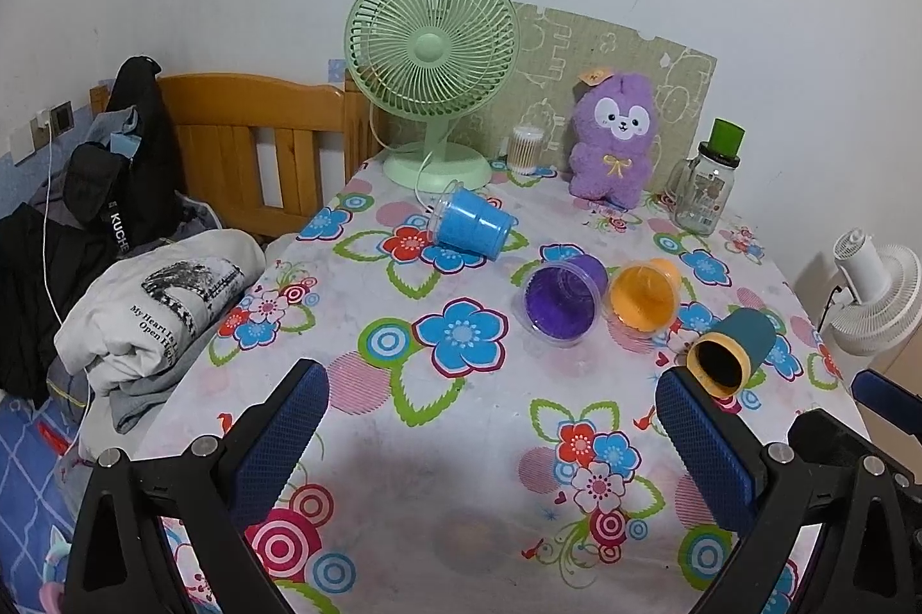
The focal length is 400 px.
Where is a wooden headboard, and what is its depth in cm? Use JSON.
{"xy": [217, 113], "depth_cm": 65.3}
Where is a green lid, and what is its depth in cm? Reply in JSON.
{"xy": [726, 136], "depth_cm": 49.9}
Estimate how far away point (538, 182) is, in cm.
64.9
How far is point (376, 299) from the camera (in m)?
0.37
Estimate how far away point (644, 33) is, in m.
0.55
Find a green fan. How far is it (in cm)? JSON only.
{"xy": [430, 38], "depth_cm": 40.3}
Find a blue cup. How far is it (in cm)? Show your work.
Location: (462, 220)
Opposite edges: (434, 206), (505, 240)
Apparent span = sqrt((505 - 434)^2 + (240 - 206)^2) = 79 px
True span ≈ 8.5 cm
Depth = focal length * true span / apparent span = 400 * 8.5 / 79 = 43.0 cm
